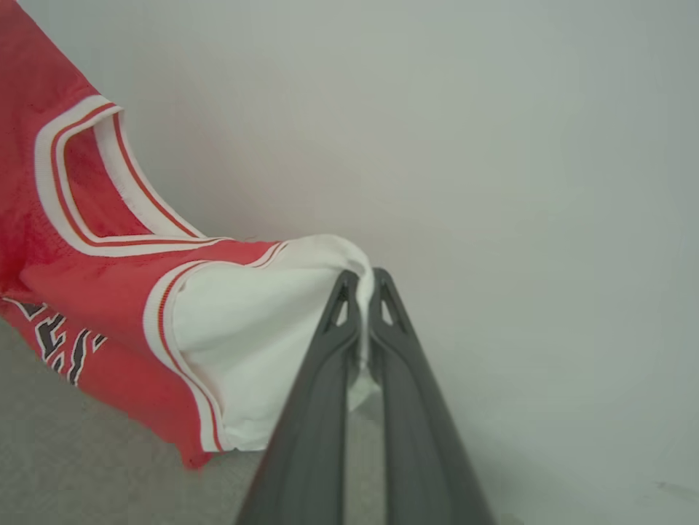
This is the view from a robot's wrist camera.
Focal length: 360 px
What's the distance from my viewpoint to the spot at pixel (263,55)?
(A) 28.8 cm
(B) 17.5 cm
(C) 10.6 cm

(A)

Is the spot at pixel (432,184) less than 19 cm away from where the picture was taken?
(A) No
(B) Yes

(A)

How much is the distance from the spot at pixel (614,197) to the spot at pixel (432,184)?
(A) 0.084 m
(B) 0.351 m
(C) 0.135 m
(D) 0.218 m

(C)

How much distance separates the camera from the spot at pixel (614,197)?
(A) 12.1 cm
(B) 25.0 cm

(B)

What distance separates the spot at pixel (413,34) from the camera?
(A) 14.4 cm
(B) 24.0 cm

(B)

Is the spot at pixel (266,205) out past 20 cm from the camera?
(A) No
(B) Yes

(B)

